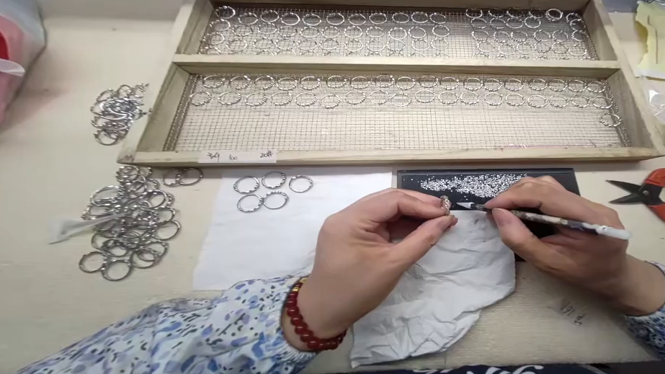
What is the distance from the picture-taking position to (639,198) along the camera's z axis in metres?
0.136

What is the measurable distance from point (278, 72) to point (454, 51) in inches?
7.76

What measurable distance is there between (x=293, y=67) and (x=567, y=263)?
32.1cm

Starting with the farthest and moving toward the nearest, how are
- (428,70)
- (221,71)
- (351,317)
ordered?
(221,71) > (428,70) > (351,317)

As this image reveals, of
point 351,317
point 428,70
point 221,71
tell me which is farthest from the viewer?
point 221,71

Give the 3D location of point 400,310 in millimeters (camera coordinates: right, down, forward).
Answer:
(55, 129, 194)

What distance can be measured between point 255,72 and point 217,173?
0.143 meters

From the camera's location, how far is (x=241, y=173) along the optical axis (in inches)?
10.31

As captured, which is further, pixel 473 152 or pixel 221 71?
pixel 221 71

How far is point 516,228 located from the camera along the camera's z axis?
0.126 metres

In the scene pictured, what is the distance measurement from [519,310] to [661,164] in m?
0.242

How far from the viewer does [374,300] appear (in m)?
0.152

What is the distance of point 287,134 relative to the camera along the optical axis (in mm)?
248

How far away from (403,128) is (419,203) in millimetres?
108

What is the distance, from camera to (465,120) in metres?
0.194

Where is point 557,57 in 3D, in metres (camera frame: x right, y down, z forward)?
(0.246, -0.194, 0.167)

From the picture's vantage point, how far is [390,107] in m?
0.218

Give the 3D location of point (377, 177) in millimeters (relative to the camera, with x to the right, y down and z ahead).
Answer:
(41, -11, 218)

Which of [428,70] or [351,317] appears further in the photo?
[428,70]

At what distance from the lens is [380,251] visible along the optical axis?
0.152 meters

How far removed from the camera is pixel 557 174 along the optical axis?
16.3 centimetres

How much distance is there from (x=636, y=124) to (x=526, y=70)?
0.134 meters
